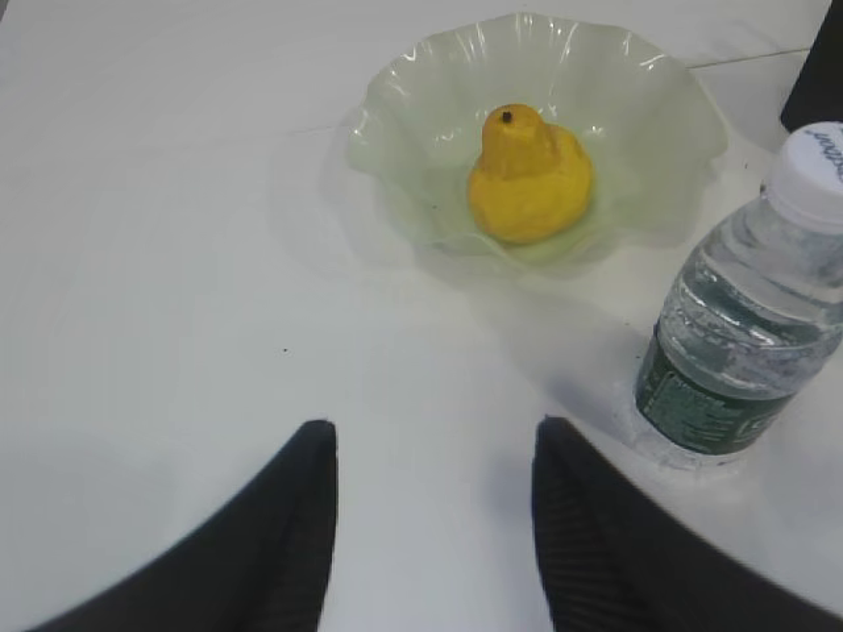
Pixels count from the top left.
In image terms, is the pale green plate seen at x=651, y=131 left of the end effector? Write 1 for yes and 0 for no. 0
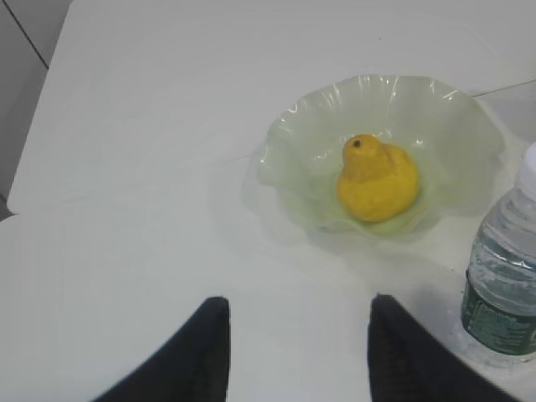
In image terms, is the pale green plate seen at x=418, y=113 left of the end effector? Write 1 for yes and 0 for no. 0
